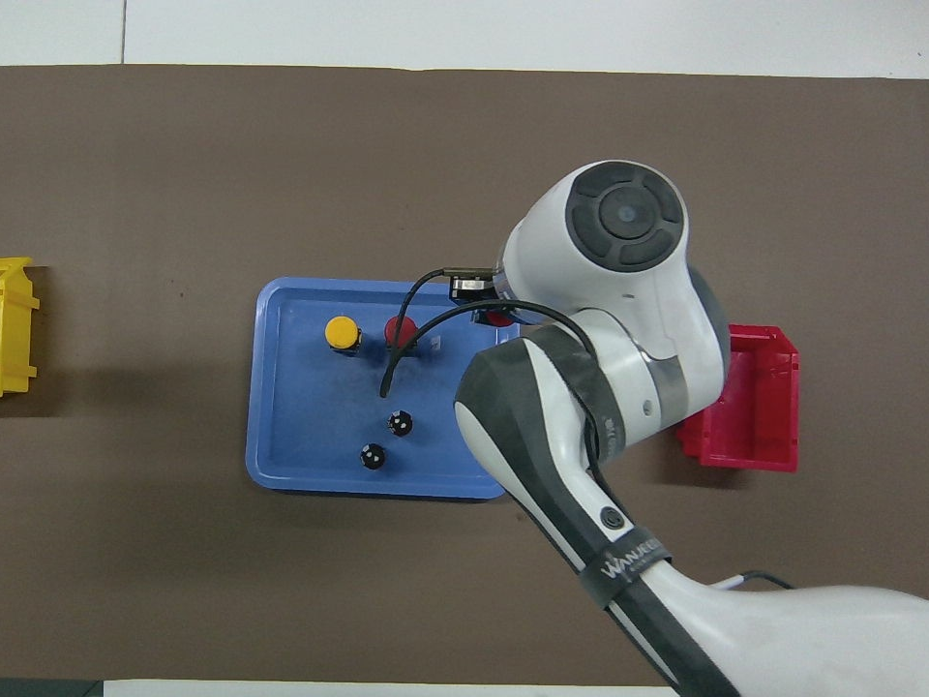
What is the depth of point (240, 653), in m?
0.814
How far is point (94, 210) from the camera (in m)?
0.878
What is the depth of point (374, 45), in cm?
91.0
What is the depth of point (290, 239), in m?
0.879
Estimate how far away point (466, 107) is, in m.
0.893
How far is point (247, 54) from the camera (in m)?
0.904
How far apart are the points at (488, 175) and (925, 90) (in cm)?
60.2
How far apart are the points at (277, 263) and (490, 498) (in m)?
0.407
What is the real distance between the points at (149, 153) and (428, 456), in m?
0.546
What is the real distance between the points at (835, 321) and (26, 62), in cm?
113.6
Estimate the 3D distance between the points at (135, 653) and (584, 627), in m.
0.550
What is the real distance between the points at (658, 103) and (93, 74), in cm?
76.4
